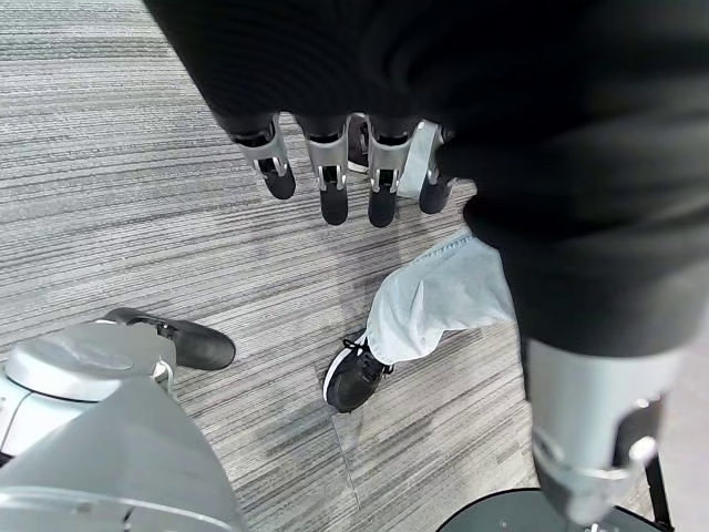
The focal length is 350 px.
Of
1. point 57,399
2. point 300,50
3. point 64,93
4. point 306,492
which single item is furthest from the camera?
point 306,492

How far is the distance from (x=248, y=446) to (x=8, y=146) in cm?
51.9

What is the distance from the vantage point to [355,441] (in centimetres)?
64.2

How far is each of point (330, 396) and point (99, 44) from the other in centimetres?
61.7

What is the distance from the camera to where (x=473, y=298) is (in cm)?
45.9

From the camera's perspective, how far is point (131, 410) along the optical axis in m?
0.198

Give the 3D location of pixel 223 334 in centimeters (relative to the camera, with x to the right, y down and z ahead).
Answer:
(-21.7, 7.4, 54.2)

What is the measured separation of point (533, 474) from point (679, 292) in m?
1.001

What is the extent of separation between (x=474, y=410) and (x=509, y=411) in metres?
0.110

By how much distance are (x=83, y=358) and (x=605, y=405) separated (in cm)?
30.9

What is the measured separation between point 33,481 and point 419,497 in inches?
28.21

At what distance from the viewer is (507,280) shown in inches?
2.93

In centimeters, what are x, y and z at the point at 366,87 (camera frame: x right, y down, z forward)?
(0.1, -3.9, 6.8)

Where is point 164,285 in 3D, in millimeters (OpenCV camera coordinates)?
(-287, -2, 505)

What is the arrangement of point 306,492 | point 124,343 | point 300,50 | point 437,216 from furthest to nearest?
point 437,216 → point 306,492 → point 124,343 → point 300,50

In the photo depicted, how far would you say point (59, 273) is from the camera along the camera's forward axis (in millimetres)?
452

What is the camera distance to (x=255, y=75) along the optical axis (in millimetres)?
69

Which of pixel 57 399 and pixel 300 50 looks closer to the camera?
pixel 300 50

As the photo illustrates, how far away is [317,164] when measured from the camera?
151 millimetres

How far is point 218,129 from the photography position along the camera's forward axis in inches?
21.16

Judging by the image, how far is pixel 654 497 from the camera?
3.273ft

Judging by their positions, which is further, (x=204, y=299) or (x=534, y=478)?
(x=534, y=478)

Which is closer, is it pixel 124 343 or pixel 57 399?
pixel 57 399
